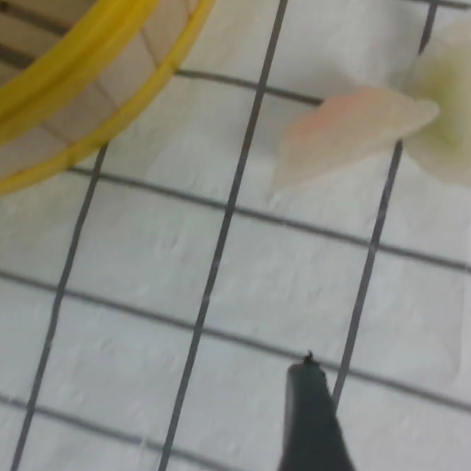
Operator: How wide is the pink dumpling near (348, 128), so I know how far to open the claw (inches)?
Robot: 0.9 in
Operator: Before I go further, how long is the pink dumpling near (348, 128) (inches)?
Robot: 1.8 in
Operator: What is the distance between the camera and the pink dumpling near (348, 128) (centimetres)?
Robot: 19.7 cm
